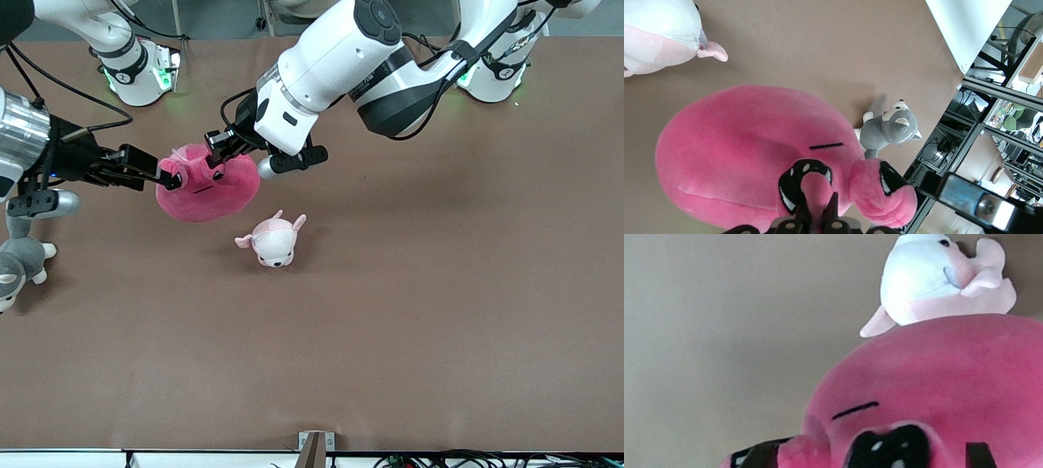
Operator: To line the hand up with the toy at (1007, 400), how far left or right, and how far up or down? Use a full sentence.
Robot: In the plane at right angles to the fingers, the tool must move to align with the toy at (1007, 400) by 5.0 centimetres right and 1.9 centimetres up.
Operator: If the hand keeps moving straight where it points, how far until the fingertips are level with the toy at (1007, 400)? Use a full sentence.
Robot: The along-axis distance from the fingertips to the toy at (1007, 400) works out to 1.0 centimetres.
